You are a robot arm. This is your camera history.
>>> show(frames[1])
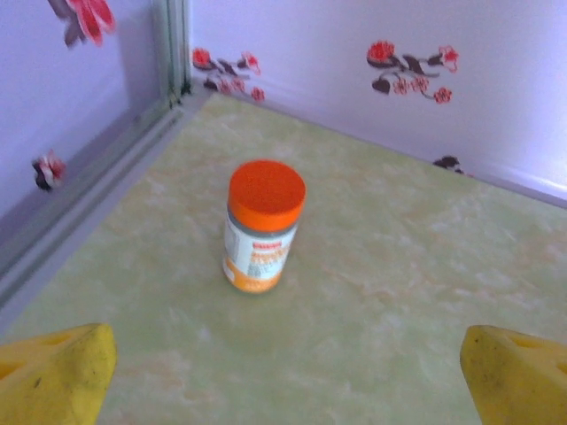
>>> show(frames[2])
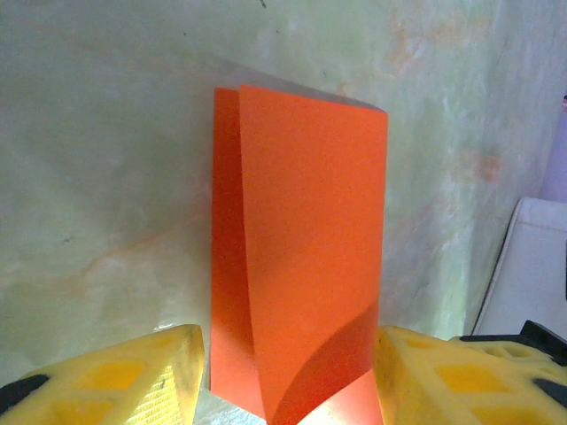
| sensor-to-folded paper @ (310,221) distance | 4.6 in. |
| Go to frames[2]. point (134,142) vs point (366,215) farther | Point (366,215). |
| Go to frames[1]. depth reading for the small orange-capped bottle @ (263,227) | 8.9 in. |
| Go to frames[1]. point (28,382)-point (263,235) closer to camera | Point (28,382). |
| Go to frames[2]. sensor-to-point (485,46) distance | 9.4 in. |
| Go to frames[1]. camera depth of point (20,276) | 11.1 in. |
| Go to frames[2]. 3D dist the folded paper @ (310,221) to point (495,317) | 14.7 in. |
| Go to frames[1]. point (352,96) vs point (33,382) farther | Point (352,96). |
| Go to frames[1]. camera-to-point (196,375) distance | 9.8 in. |
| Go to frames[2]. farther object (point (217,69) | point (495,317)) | Point (495,317). |
